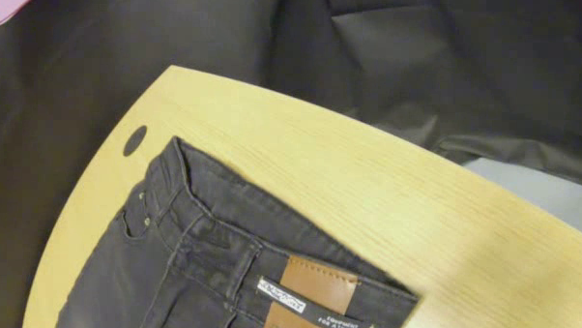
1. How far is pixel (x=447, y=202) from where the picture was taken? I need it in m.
0.155 meters.
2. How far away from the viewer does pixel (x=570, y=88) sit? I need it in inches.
20.0 inches.
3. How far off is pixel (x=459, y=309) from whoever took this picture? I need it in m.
0.121 meters.
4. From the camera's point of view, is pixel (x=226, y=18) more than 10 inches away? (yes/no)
Yes.
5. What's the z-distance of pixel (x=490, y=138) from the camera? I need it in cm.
80.0 centimeters.
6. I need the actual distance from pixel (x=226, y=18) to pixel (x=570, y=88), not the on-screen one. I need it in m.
0.793 meters.
